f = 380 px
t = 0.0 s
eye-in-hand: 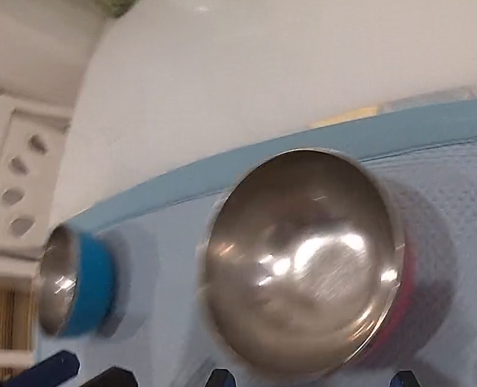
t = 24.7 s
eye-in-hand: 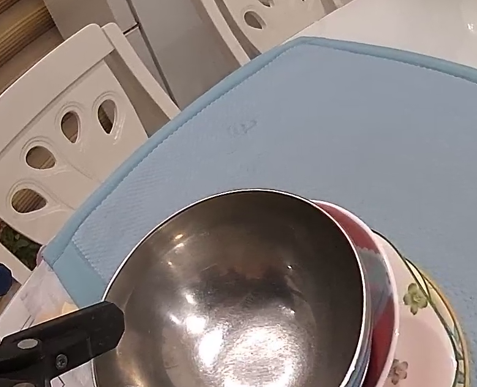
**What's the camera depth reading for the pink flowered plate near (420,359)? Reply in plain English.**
I'd estimate 0.146 meters.

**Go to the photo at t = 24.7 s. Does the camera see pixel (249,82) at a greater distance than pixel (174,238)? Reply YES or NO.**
YES.

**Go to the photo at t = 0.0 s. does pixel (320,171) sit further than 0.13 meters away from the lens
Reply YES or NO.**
YES.

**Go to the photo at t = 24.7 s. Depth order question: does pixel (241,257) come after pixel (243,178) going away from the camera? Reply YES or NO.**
NO.

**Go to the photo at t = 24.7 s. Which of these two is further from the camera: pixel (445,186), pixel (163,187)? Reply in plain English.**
Pixel (163,187) sits farther back.

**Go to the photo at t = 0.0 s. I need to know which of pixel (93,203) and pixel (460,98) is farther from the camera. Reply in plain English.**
Pixel (93,203), by depth.

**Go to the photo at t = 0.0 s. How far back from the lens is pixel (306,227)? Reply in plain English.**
The camera is 0.214 meters from pixel (306,227).

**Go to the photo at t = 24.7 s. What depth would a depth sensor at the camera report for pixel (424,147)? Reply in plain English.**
It's 0.328 meters away.

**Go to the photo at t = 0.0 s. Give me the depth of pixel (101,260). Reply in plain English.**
The depth is 0.345 meters.

